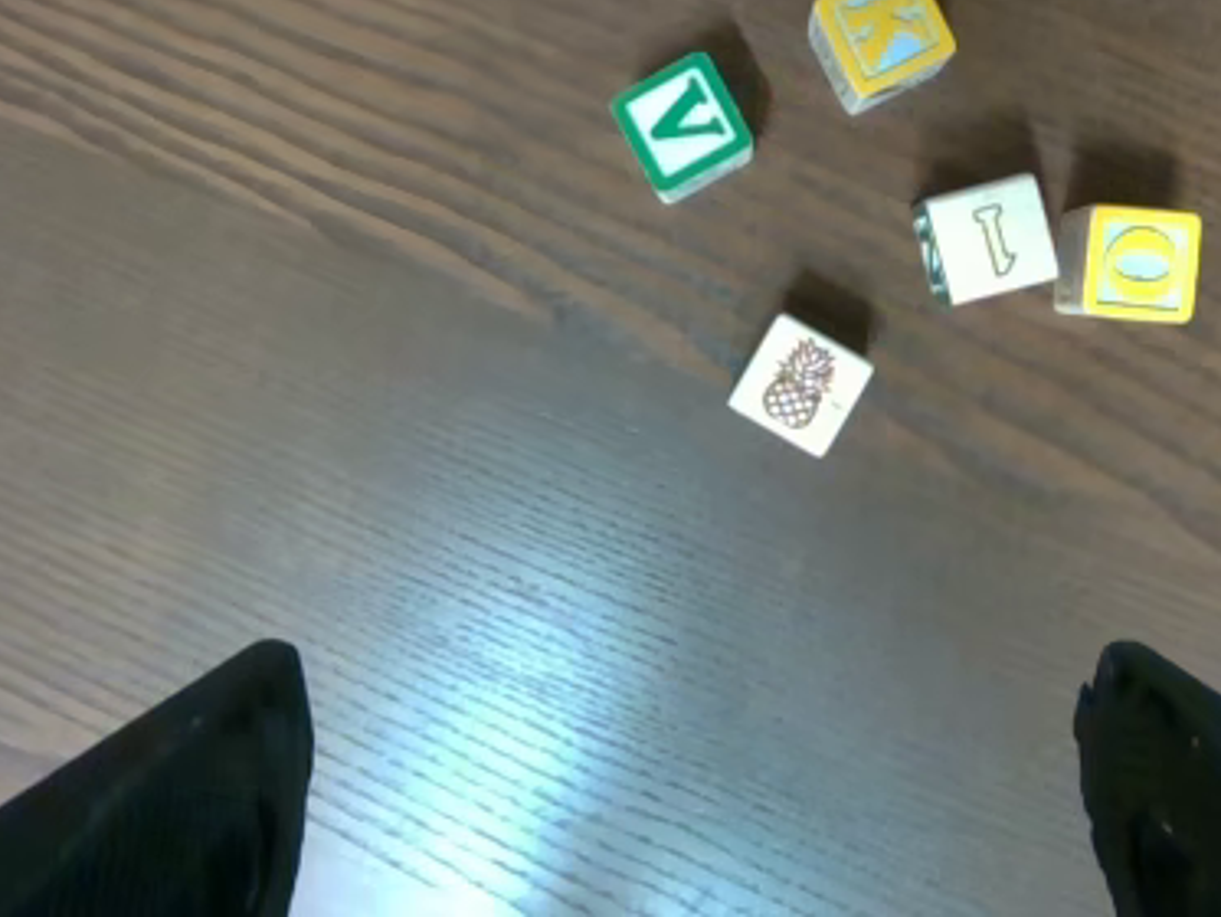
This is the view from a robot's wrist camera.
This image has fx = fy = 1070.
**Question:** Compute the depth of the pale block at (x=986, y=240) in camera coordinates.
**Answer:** 0.288 metres

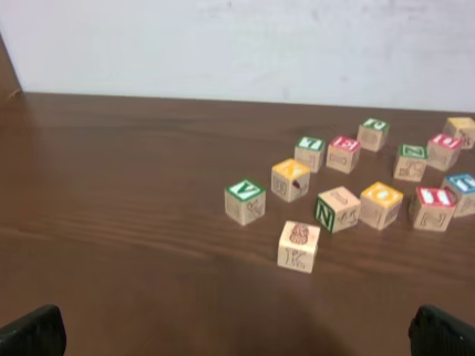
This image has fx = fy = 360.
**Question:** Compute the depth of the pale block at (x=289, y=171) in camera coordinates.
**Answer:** 0.378 metres

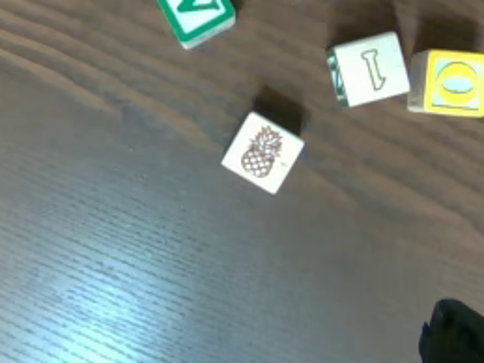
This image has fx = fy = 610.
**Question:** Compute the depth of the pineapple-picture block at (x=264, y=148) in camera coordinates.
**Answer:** 0.292 metres

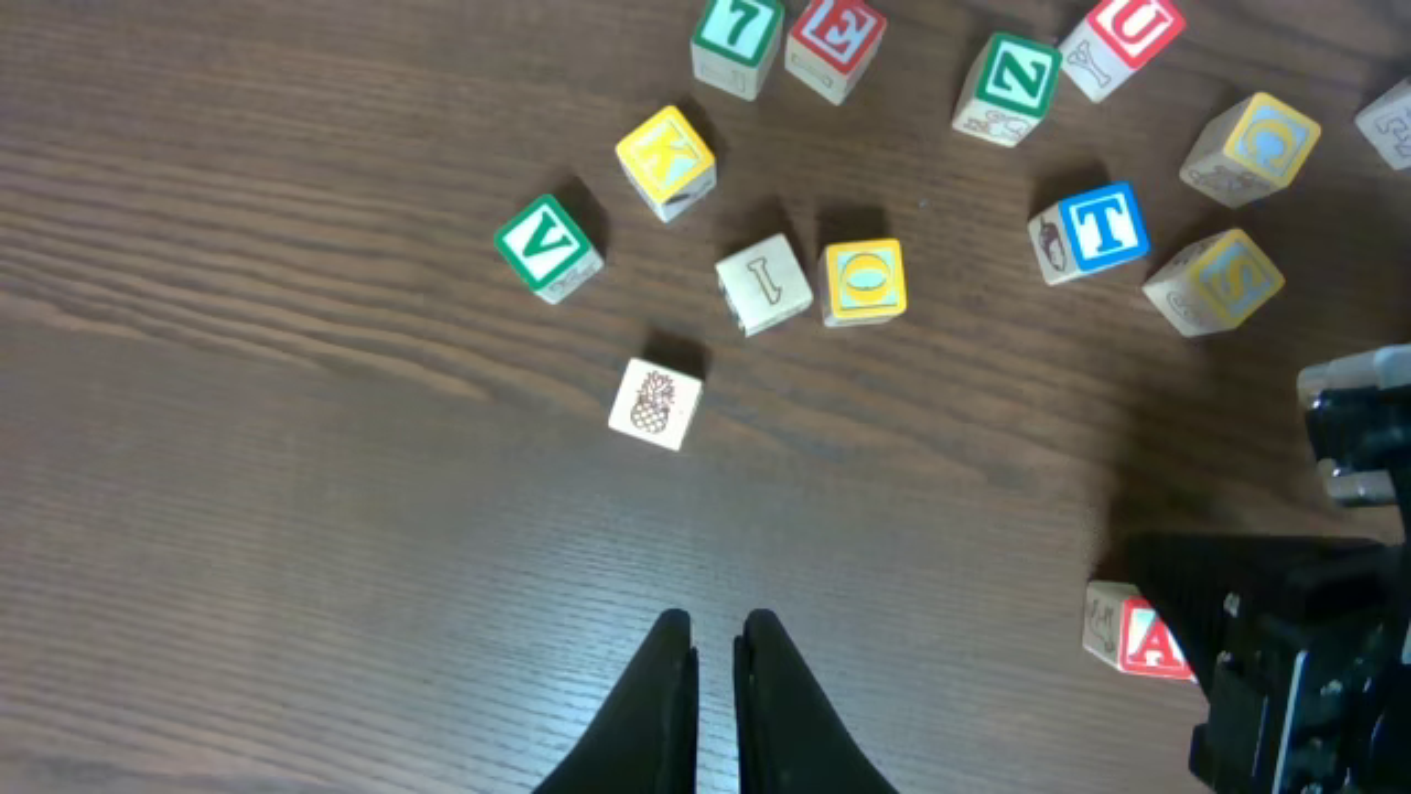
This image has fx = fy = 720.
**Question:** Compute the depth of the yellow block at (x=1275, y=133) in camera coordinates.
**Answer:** 0.282 metres

